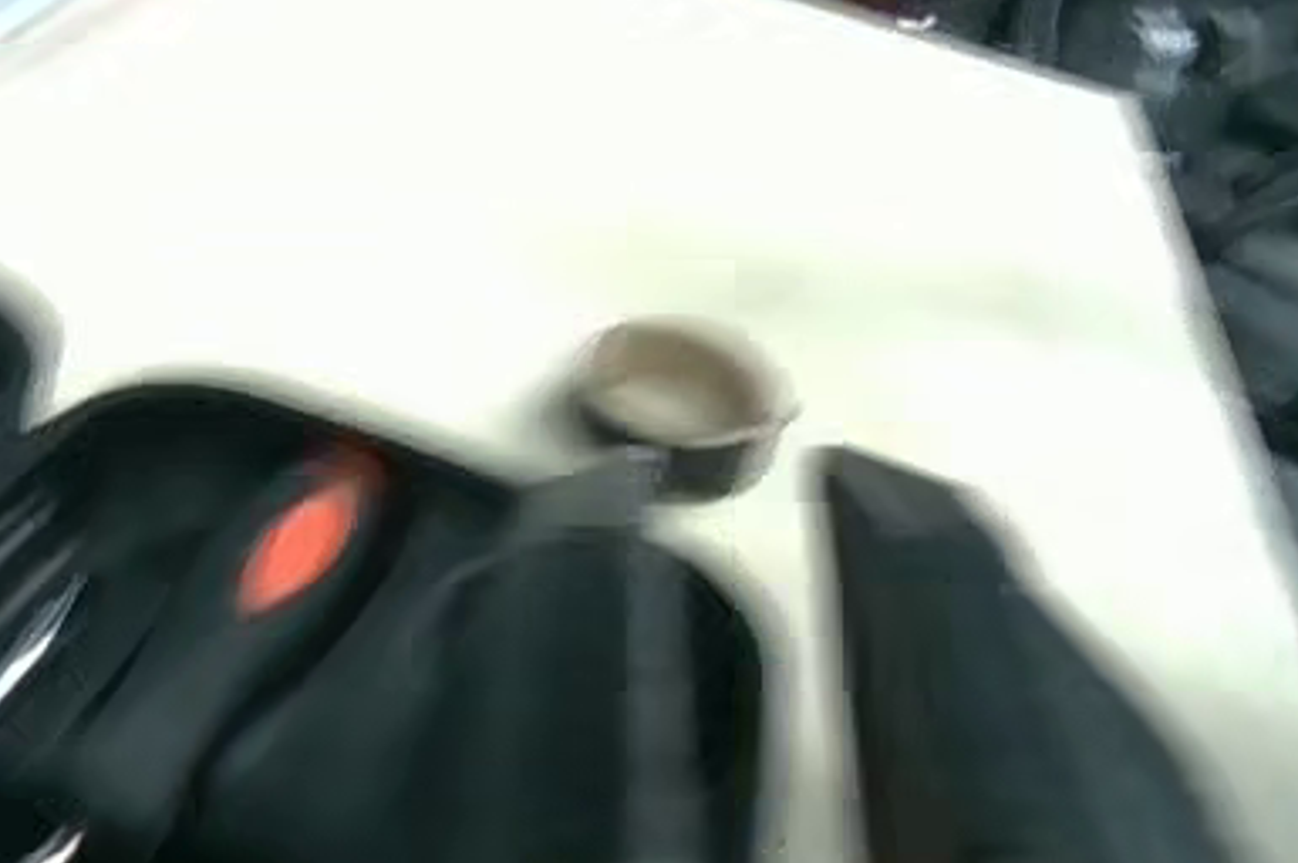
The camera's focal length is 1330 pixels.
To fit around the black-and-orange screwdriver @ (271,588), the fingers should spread 2.4 centimeters.
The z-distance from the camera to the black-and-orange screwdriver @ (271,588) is 21.9 centimeters.
